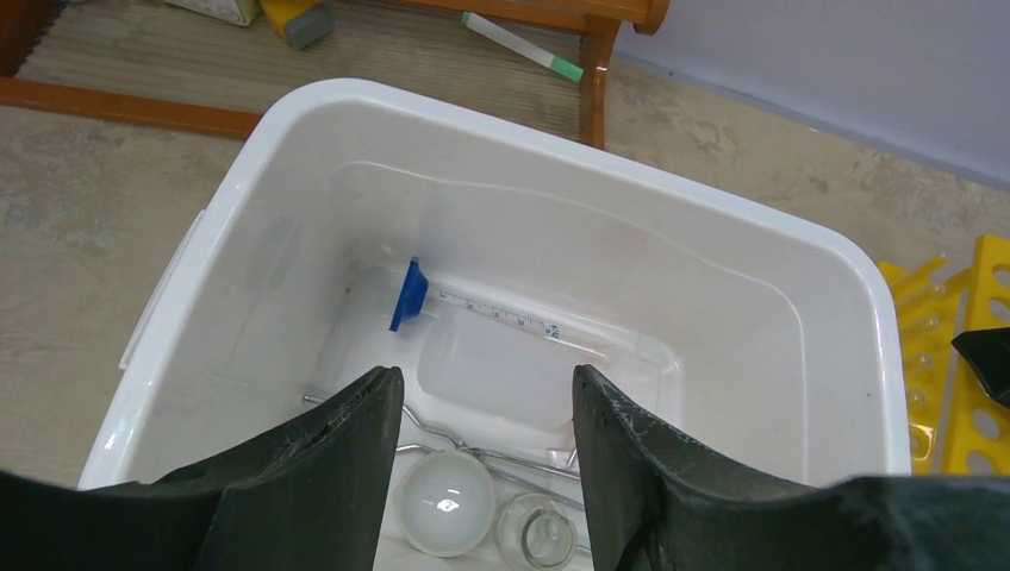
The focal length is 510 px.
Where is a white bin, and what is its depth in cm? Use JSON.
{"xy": [730, 297], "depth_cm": 33.0}
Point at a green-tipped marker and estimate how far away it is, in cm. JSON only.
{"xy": [474, 23], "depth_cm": 46.6}
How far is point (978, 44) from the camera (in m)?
0.46
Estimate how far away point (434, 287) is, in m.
0.40
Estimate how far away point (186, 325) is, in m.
0.20
